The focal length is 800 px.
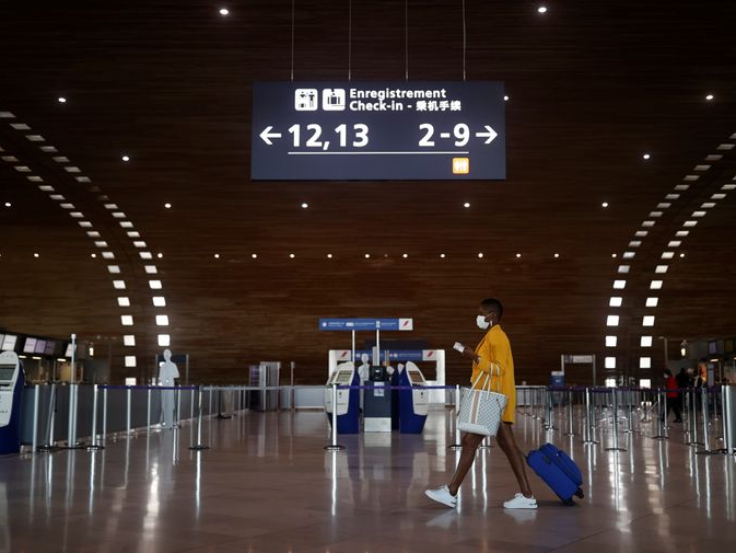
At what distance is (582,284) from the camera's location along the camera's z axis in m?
31.3

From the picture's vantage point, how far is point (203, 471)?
28.9 feet

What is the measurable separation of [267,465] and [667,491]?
4557mm

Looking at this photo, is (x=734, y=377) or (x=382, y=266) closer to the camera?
(x=734, y=377)

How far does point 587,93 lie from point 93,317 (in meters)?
24.1

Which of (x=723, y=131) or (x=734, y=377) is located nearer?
(x=723, y=131)

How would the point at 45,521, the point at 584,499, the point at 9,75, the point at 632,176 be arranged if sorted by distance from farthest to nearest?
the point at 632,176
the point at 9,75
the point at 584,499
the point at 45,521

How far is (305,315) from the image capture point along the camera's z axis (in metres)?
33.4

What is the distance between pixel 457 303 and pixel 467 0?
21.3 m

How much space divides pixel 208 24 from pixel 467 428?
31.2 feet

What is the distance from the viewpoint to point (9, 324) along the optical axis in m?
33.2

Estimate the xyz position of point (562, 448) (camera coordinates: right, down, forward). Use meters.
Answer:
(2.97, 2.62, 12.12)

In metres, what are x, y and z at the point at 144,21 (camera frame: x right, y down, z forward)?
(-3.64, -4.16, 13.09)

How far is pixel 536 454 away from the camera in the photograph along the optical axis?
648 centimetres

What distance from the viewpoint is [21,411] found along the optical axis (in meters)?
11.2

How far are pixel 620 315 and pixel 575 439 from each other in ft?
68.2

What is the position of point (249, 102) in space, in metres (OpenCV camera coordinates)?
(-2.48, -3.66, 16.85)

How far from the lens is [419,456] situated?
10.8 m

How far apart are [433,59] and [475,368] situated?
9635 mm

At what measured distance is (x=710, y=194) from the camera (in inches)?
939

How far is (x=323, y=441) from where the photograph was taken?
13.5 m

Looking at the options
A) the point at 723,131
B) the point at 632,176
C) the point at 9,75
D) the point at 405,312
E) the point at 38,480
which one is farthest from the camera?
the point at 405,312

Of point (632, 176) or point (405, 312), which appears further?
point (405, 312)
